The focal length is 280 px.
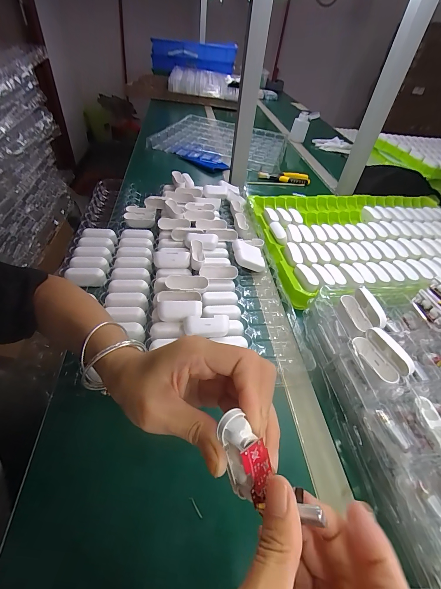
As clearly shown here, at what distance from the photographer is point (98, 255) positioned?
0.512m

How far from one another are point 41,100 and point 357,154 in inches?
42.80

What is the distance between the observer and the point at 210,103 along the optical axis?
1.568 meters

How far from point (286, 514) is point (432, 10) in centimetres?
84.9

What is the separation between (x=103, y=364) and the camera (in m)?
0.229

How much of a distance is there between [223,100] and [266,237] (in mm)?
1303

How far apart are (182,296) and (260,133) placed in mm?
1055

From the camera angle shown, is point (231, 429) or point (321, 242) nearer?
point (231, 429)

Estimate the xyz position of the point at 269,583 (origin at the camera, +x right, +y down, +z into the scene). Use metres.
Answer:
(0.021, 0.123, 0.116)

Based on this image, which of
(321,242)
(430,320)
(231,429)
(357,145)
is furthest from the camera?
(357,145)

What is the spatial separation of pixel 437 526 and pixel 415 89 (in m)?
2.523

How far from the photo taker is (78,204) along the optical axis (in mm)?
1579

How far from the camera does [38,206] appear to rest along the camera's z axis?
993 mm

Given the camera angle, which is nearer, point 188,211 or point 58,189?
point 188,211

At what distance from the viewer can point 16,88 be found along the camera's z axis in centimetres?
84.7

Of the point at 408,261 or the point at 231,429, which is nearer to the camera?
the point at 231,429

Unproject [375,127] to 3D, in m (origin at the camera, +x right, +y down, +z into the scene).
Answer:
(0.389, -0.418, 0.691)

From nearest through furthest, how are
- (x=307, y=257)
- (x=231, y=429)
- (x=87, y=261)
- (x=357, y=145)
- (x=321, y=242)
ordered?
1. (x=231, y=429)
2. (x=87, y=261)
3. (x=307, y=257)
4. (x=321, y=242)
5. (x=357, y=145)

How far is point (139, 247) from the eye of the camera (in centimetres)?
53.0

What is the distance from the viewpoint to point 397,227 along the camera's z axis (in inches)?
26.05

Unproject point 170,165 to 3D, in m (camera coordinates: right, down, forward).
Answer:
(-0.175, -0.450, 0.972)

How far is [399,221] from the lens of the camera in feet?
2.242

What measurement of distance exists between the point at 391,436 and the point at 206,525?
21.6cm
